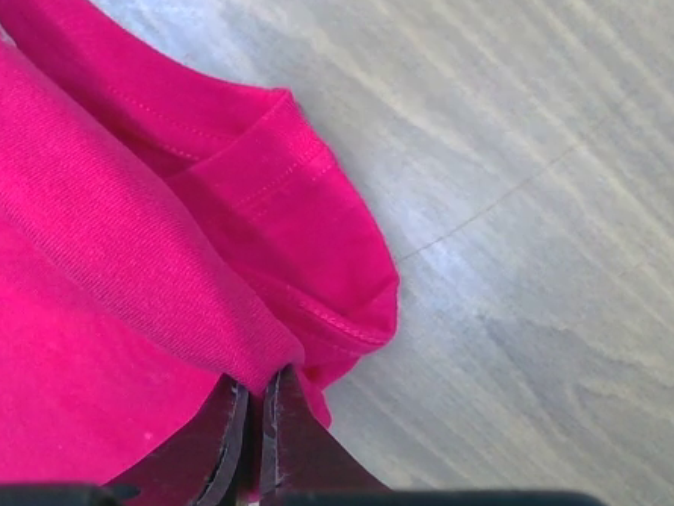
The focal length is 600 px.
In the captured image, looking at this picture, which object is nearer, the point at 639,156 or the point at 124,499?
the point at 124,499

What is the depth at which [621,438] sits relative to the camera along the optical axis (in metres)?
0.21

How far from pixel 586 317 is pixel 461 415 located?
5.4cm

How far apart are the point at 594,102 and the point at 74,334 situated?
0.605 feet

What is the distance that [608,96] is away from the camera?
7.83 inches

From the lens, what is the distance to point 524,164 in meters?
0.20

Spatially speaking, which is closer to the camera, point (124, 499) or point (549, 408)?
point (124, 499)

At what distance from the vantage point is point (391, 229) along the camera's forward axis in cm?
20.2

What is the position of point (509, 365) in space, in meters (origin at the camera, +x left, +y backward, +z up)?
(-0.059, -0.209, -0.039)

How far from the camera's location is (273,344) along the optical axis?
13.7cm

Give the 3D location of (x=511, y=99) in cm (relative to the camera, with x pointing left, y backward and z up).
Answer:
(-5.4, -19.8, 4.8)

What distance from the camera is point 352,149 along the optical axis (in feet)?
0.65

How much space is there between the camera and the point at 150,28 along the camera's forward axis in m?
0.19

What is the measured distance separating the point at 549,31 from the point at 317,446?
0.16 meters

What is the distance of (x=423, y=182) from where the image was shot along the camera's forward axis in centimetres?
20.0

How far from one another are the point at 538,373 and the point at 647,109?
0.09 meters

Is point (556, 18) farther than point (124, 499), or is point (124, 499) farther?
point (556, 18)

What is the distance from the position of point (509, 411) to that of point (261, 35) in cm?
15.1

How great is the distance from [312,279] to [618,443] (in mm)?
123

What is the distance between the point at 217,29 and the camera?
192 mm

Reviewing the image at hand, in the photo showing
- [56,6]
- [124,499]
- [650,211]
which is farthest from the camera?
[650,211]

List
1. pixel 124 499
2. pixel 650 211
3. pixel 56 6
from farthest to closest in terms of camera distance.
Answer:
1. pixel 650 211
2. pixel 56 6
3. pixel 124 499

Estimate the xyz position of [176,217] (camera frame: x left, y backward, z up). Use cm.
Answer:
(3.7, -13.5, 0.8)
